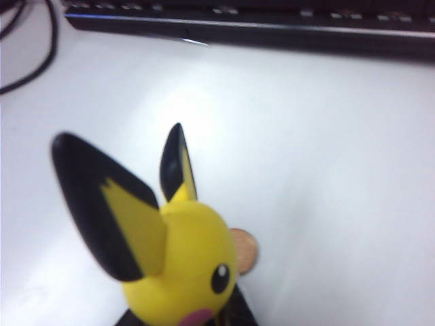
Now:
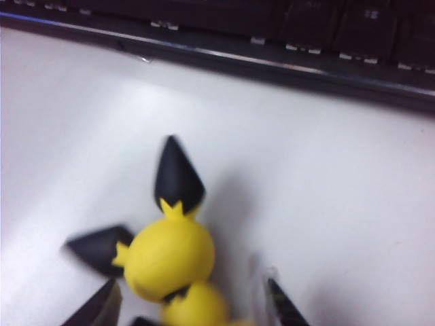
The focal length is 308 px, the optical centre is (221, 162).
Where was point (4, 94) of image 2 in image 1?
[87, 78]
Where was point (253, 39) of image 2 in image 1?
[302, 12]
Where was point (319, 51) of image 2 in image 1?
[360, 16]
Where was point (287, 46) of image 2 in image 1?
[332, 15]
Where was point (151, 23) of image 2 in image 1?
[215, 10]
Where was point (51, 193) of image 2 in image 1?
[134, 146]
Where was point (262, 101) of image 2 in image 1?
[311, 67]
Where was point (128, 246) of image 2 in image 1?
moved
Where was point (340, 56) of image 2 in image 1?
[380, 18]
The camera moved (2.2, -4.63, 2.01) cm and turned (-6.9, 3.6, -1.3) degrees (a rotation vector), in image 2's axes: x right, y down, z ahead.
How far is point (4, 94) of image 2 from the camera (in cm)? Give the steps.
Match in image 1: (87, 78)
Lens distortion: small
Corrected for the turn = (87, 78) rotated by (6.9, -3.6, 1.3) degrees = (59, 30)
Disparity in y = 30 - 94 = -64 px
Pixels from centre = 30 - 162 = -132 px
Depth = (focal length · move down - pixels from centre · move ahead) / disparity = (308 · (-4.63) - (-132) · 2.01) / (-64) = (-1426.04 - (-265.32)) / (-64) = -1160.72 / (-64) = 18.1 cm
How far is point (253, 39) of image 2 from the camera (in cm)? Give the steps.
Match in image 1: (302, 12)
Lens distortion: small
Corrected for the turn = (302, 12) rotated by (6.9, -3.6, 1.3) degrees = (290, -32)
Disparity in y = -32 - 39 = -71 px
Pixels from centre = -32 - 162 = -194 px
Depth = (focal length · move down - pixels from centre · move ahead) / disparity = (308 · (-4.63) - (-194) · 2.01) / (-71) = (-1426.04 - (-389.94)) / (-71) = -1036.1 / (-71) = 14.6 cm
